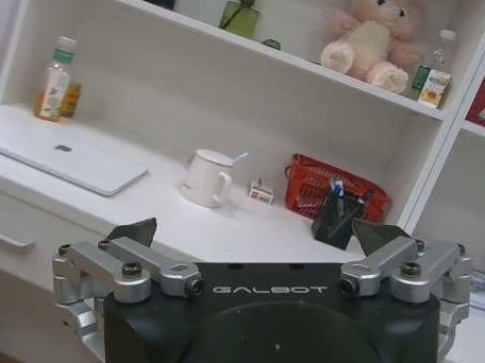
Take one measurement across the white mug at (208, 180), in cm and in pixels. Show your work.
Physical span ≈ 10.7 cm
Edges: (198, 204), (220, 153)
Apparent span = √((220 − 198)² + (204 − 153)²) = 56 px
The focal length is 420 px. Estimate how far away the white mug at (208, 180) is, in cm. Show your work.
Depth = focal length × physical span / apparent span = 420 × 10.7 / 56 = 80.2 cm
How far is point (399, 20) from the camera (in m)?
0.962
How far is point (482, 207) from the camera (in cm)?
108.5
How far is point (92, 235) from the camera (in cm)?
62.0
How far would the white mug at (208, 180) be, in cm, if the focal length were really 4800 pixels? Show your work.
Depth = focal length × physical span / apparent span = 4800 × 10.7 / 56 = 917.1 cm
